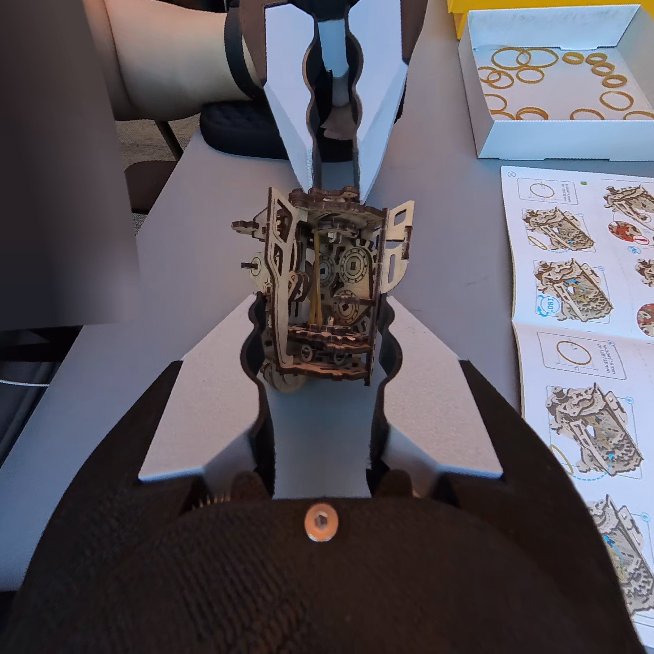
Input: Estimate depth: pixel 460,326. (in centimetres) Reply in plain English.
Output: Pixel 460,326 appears at a camera distance of 19.9 centimeters.
Input: camera-to-pixel 348,129 minus camera-to-pixel 263,267, in centimetres? Reply in plain English.
Output: The range offset of pixel 348,129 beyond pixel 263,267 is 8.7 centimeters.
Input: Estimate how far pixel 348,129 lies from pixel 460,326 in the physical scene. (in centimetres) Reply in plain English.
Output: The estimated distance from pixel 348,129 to pixel 460,326 is 17.6 centimeters.
Input: Please tell me the depth of pixel 640,456 as seen from the camera. (in centimetres) Reply in plain English.
Output: The z-distance from the camera to pixel 640,456 is 16.0 centimeters.
